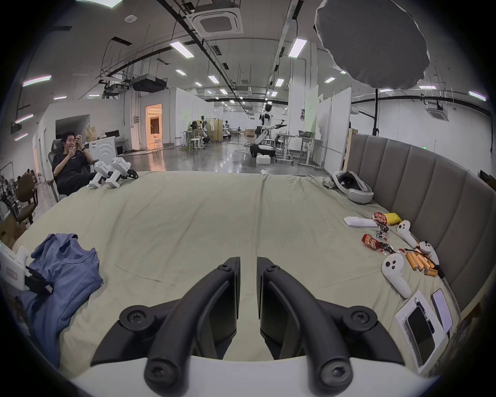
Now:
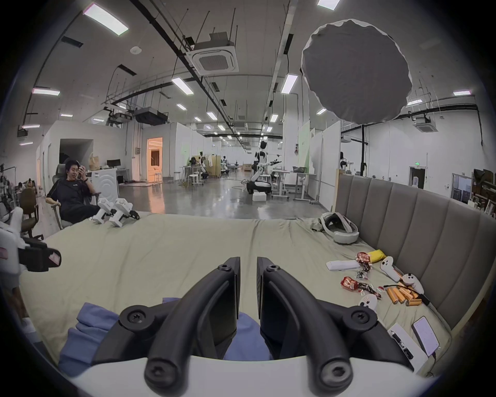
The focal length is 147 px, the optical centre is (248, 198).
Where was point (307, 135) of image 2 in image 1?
[315, 100]
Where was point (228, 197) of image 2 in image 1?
[231, 160]
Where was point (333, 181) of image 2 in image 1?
[341, 147]
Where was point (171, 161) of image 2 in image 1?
[171, 127]
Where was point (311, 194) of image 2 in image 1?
[316, 160]
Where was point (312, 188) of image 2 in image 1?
[318, 154]
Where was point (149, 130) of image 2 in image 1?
[148, 98]
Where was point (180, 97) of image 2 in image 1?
[179, 62]
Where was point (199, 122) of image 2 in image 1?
[200, 87]
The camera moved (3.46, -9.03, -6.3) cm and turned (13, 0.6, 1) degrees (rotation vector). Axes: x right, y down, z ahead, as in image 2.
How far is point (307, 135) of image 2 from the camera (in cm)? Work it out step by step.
In image 1: (315, 100)
Lens distortion: too large to triangulate
Depth by eye ≈ 351.1 cm
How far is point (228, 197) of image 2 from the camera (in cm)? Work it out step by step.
In image 1: (231, 160)
Lens distortion: small
With the camera's turn undone = (231, 160) rotated by (-13, -0.6, -1) degrees = (230, 194)
Disparity in y = 194 − 197 = -3 px, too small to triangulate
Depth by eye ≈ 392.8 cm
